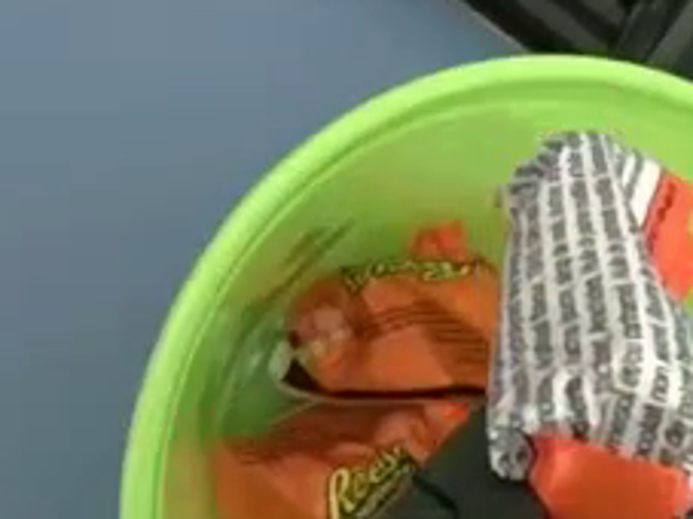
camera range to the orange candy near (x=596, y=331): 0.083 m.
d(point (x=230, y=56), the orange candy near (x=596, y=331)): 0.204 m.
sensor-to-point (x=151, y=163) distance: 0.263 m.
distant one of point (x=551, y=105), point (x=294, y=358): Point (x=294, y=358).
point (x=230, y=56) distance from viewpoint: 0.271 m.
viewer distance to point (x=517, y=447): 0.077 m.
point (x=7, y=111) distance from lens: 0.259 m.
